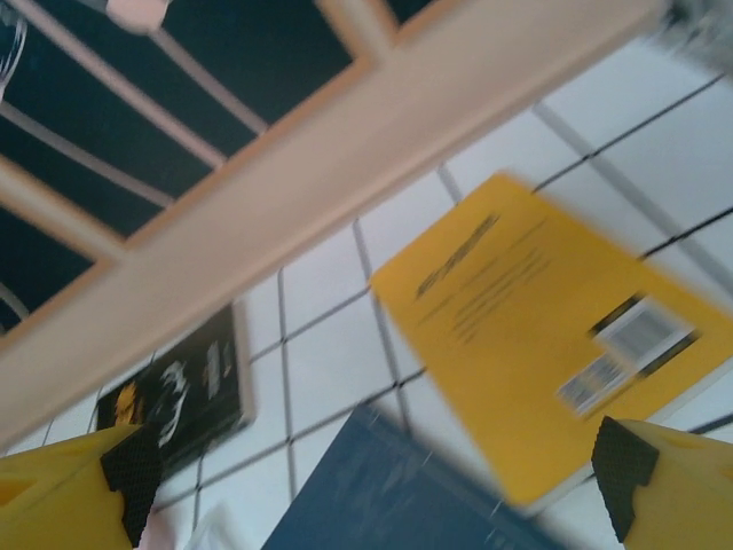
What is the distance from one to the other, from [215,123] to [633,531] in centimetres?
42.7

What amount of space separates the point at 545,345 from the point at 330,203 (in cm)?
28.4

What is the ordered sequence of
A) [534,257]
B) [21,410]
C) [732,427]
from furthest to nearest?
1. [21,410]
2. [534,257]
3. [732,427]

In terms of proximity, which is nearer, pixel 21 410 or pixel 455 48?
pixel 455 48

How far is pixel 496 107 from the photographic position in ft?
1.409

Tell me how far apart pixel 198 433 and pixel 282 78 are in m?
0.321

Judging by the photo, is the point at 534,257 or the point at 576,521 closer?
the point at 576,521

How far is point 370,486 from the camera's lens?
280mm

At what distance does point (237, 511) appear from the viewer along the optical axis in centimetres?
33.9

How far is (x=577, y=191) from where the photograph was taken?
326 millimetres

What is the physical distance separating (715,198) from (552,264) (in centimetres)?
10.0

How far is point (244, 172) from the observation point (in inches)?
17.49

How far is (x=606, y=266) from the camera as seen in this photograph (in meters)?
0.267

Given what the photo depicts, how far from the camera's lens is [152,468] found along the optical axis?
0.302ft

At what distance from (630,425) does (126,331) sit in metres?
0.589

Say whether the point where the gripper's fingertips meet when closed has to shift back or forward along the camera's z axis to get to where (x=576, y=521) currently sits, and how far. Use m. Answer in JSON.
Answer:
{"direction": "forward", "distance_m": 0.126}

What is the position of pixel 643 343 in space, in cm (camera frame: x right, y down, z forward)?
(14.3, 3.3, 23.1)

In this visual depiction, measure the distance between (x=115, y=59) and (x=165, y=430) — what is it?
12.88 inches

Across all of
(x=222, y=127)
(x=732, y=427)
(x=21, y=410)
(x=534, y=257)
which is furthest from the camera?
(x=21, y=410)

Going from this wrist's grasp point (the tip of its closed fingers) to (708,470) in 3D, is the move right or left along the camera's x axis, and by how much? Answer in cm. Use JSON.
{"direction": "right", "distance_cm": 4.9}

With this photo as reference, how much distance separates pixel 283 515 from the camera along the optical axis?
30.3 cm

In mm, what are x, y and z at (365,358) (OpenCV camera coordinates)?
(0, 61, 353)

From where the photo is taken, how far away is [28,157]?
407mm

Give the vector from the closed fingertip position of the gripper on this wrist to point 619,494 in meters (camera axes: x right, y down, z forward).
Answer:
(0.046, 0.006, -0.008)

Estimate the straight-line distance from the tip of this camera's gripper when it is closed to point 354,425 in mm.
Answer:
228

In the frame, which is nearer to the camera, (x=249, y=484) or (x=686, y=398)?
(x=686, y=398)

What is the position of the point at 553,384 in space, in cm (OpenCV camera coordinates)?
(10.2, 5.7, 24.5)
